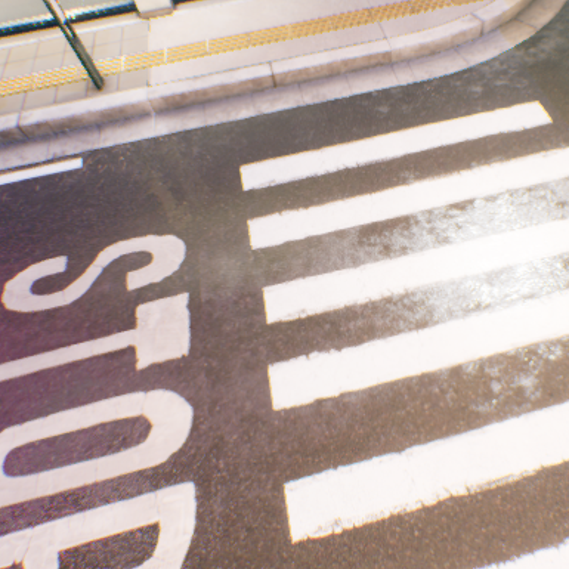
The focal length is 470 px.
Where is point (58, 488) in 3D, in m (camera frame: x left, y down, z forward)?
(1.47, 1.35, 3.54)

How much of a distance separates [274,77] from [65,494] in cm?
430

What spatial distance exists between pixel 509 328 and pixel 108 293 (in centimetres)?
331

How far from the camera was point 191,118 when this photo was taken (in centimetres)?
536

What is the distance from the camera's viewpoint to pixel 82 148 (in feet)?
17.8

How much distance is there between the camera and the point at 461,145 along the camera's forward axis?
14.5 feet

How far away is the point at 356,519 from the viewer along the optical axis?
3003mm

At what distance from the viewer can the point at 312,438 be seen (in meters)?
3.32

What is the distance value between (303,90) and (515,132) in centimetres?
236

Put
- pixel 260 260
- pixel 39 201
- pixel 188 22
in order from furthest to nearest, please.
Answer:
pixel 188 22 → pixel 39 201 → pixel 260 260

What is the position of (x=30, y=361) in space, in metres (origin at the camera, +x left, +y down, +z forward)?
(1.95, 0.59, 4.13)

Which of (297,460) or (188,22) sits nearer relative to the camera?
(297,460)

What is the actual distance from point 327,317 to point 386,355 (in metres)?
0.57

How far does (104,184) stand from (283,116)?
6.42 ft

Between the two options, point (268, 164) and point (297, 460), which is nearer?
point (297, 460)

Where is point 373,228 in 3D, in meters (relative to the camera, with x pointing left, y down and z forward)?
(-0.80, -0.51, 4.12)

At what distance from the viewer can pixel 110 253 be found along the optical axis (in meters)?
4.56

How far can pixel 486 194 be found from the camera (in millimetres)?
4060

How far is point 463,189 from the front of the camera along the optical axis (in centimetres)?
414

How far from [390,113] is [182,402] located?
11.4 ft

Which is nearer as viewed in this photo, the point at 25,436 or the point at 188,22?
the point at 25,436

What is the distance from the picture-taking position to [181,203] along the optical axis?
4731mm

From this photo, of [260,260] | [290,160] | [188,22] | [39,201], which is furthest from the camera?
[188,22]
